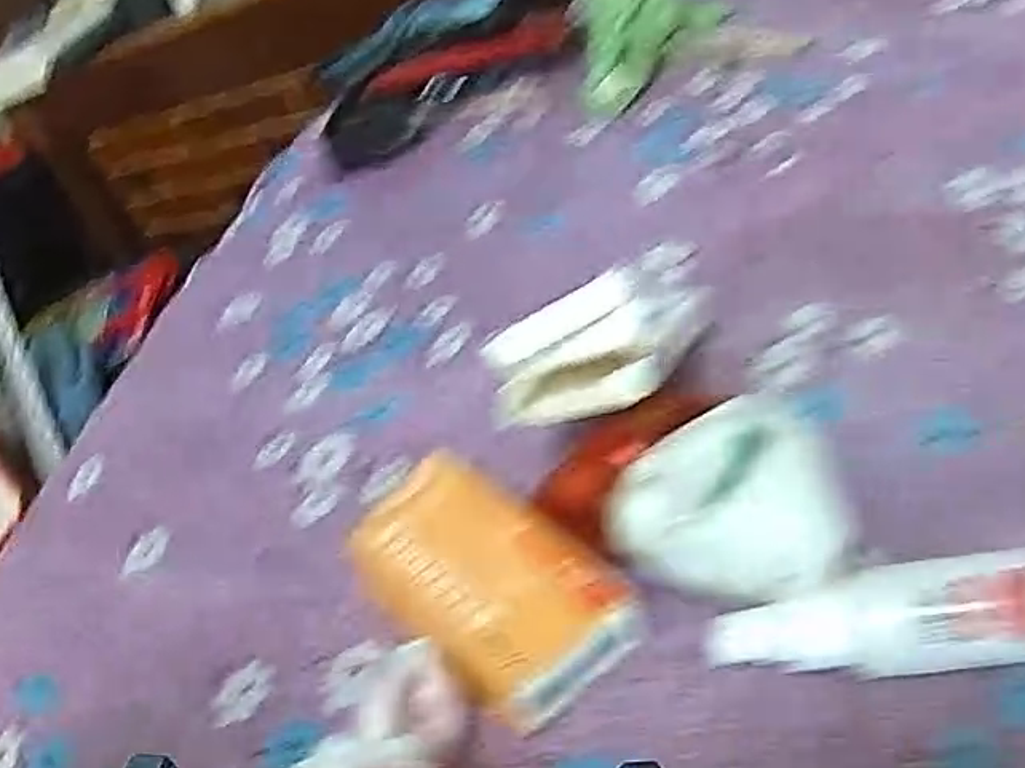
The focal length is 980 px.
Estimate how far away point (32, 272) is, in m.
1.313
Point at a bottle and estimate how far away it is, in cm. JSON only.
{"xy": [971, 609], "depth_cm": 21.9}
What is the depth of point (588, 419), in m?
0.371
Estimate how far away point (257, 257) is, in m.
0.604
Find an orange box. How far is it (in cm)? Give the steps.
Position in the image: (529, 617)
Edge pixels: (438, 647), (552, 524)
Size in pixels = √((552 − 438)² + (647 − 524)²) = 168 px
Physical size ≈ 5.3 cm
Depth = focal length × physical size / size in pixels = 980 × 5.3 / 168 = 30.9 cm
